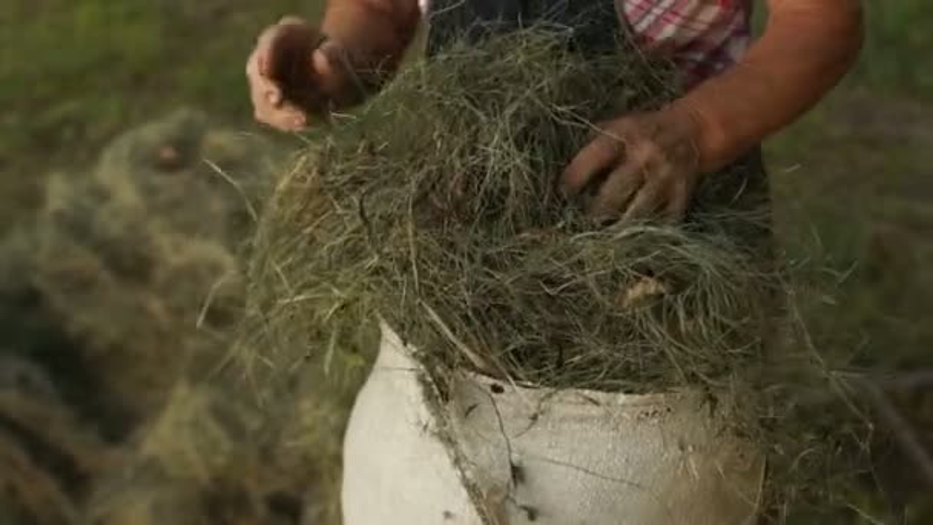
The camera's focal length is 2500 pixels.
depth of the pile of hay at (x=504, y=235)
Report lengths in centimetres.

277.4

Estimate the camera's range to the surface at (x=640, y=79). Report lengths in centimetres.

297.0

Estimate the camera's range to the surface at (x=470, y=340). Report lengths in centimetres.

273.7

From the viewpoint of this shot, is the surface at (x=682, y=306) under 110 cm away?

Nope.

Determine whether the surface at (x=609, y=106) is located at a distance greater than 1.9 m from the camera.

Yep.

